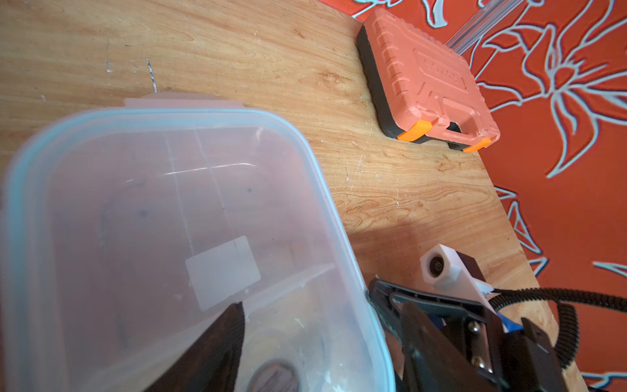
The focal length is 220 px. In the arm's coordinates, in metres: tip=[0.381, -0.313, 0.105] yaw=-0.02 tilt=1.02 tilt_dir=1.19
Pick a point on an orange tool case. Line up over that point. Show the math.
Orange tool case: pixel (429, 102)
Where the gripper would land: (258, 309)
Error right in the picture ≈ 0.193 m
Error up in the picture ≈ 0.236 m
Picture right, in the arm's axes = (cos(yaw), sin(yaw)) = (cos(-0.02), sin(-0.02)) = (1.000, -0.020)
Picture up, in the arm's axes = (-sin(yaw), cos(yaw)) = (0.020, 1.000)
Move = error right × picture right + error up × picture up = 0.193 × (1.000, -0.020) + 0.236 × (0.020, 1.000) = (0.198, 0.232) m
New position = tip + move = (0.381, -0.313) + (0.198, 0.232) = (0.579, -0.081) m
Length of the move = √(0.198² + 0.232²) = 0.305 m
Lined up already (within 0.02 m)? 0.305 ≥ 0.02, so no
